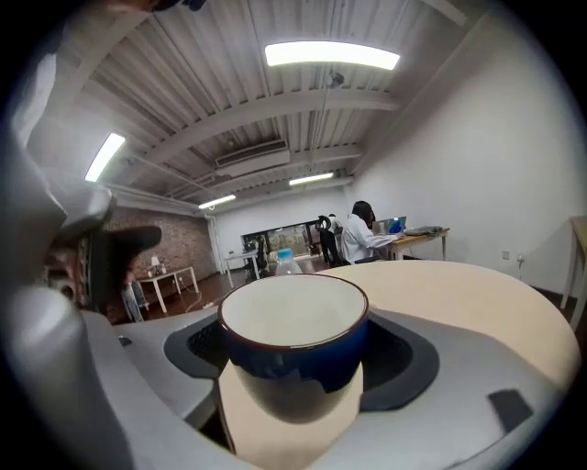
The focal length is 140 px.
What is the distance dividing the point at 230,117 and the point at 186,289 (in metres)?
4.431

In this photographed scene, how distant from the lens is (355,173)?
3957 mm

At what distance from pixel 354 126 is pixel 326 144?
2.694 feet

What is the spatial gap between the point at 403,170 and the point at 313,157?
2.026 m

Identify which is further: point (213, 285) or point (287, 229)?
point (287, 229)

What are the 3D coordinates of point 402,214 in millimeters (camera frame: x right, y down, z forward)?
(2259, -499, 2460)

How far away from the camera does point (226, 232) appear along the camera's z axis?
525.6 centimetres

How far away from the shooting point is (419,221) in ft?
6.618

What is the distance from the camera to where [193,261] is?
409.1 centimetres

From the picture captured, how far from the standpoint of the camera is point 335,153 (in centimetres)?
314.1

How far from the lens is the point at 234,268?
524.4 centimetres

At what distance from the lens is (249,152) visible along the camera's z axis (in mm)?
2370

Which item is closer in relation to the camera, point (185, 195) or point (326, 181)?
point (185, 195)

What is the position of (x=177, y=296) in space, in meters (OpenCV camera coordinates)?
(-3.064, 1.542, 2.819)

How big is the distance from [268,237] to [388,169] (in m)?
4.450

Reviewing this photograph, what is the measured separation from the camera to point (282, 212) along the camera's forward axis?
5.154 meters

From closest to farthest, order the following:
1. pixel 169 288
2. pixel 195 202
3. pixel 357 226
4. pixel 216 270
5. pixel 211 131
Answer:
pixel 357 226 < pixel 211 131 < pixel 169 288 < pixel 195 202 < pixel 216 270
